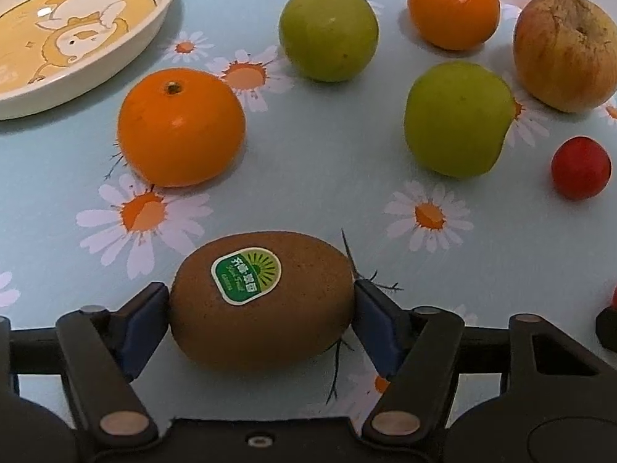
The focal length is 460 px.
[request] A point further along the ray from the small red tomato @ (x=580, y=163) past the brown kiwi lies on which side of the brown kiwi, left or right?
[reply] Left.
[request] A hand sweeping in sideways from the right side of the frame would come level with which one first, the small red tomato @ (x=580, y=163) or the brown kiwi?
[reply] The small red tomato.
